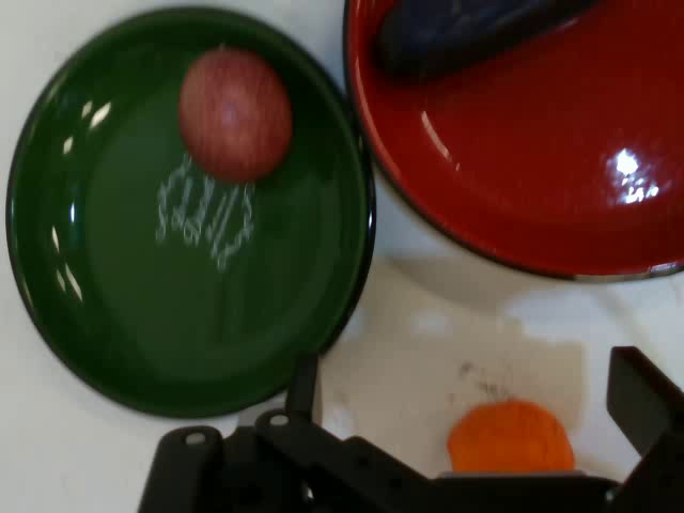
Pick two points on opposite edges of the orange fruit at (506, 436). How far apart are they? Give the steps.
Physical size: about 5.8 cm
Opposite edges: (448, 436), (568, 436)
Apparent size = 568 - 448 = 120 px
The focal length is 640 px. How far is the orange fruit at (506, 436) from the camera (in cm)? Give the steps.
Depth = focal length * physical size / apparent size = 640 * 5.8 / 120 = 30.9 cm
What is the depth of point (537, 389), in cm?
33.9
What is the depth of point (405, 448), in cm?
35.6
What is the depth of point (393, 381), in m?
0.358
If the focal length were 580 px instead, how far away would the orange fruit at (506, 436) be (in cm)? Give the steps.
Depth = focal length * physical size / apparent size = 580 * 5.8 / 120 = 28.0 cm
